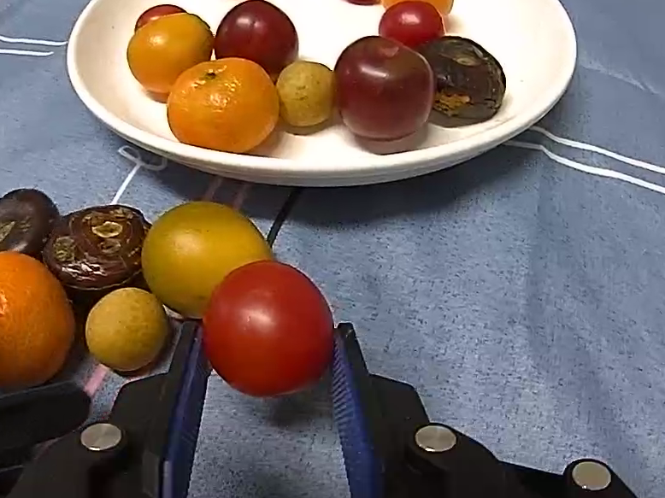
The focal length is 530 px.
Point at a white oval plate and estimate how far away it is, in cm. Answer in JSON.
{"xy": [509, 11], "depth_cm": 25.7}
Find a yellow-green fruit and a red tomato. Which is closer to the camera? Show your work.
Yellow-green fruit: at (195, 243), depth ≈ 15.7 cm
Red tomato: at (266, 324), depth ≈ 10.7 cm
Comparison: 10.7 < 15.7
Answer: red tomato
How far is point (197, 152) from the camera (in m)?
0.176
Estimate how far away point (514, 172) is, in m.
0.200
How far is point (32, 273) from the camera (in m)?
0.153
